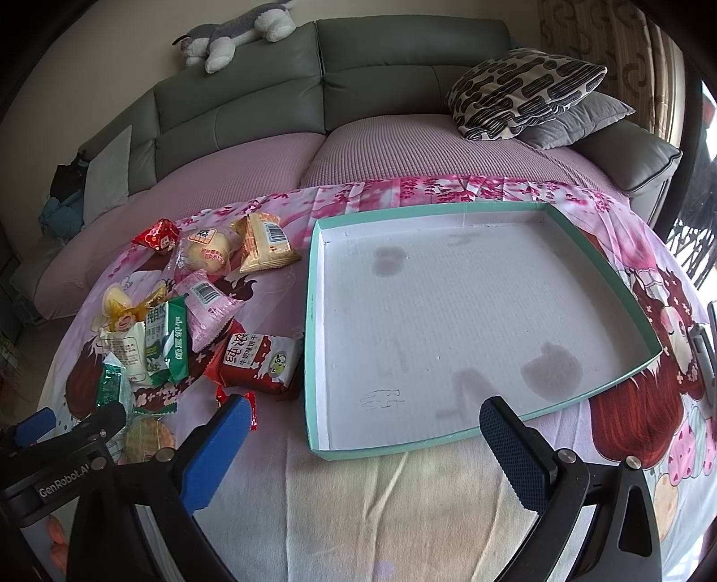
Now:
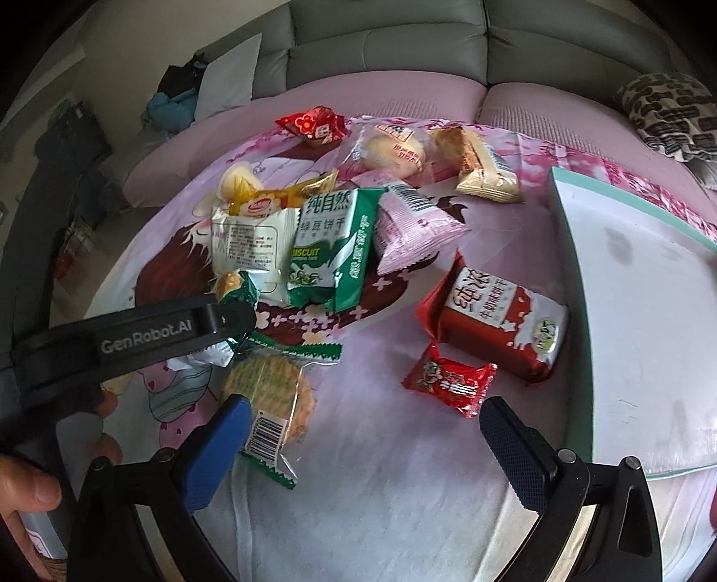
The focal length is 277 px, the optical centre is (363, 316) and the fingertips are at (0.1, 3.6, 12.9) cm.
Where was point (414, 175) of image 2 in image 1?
[220, 266]
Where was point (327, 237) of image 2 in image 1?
[158, 338]
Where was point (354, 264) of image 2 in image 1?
[177, 351]
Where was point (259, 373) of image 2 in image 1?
[139, 429]
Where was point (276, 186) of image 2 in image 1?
[138, 300]
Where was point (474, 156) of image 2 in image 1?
[252, 239]
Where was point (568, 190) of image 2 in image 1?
[341, 232]
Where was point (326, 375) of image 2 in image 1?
[177, 423]
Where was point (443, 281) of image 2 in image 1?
[222, 348]
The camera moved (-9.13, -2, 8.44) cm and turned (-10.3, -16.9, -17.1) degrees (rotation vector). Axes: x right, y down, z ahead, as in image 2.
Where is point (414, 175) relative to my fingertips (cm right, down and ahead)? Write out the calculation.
Same point in image 1: (220, 266)
Lens distortion: too large to triangulate
Depth ≈ 21.5 cm
Right of the camera ≈ 4.4 cm
Down from the camera ≈ -12.3 cm
From the fingertips = (right, down, depth) − fingertips = (4.4, -12.3, 21.5) − (0.1, 3.6, 12.9) = (4.3, -15.9, 8.6) cm
Is that point where the fingertips would close? no
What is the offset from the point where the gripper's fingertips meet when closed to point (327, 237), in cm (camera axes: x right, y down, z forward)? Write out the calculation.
Same point in image 1: (158, 338)
Lens distortion: too large to triangulate
Depth ≈ 15.4 cm
Right of the camera = (x − centre x) × depth ÷ focal length = (327 − 363) × 15.4 ÷ 277 = -2.0 cm
Down from the camera = (y − centre y) × depth ÷ focal length = (237 − 316) × 15.4 ÷ 277 = -4.4 cm
From the fingertips = (right, down, depth) − fingertips = (-2.0, -4.4, 15.4) − (0.1, 3.6, 12.9) = (-2.1, -8.0, 2.5) cm
Is that point where the fingertips would close? no
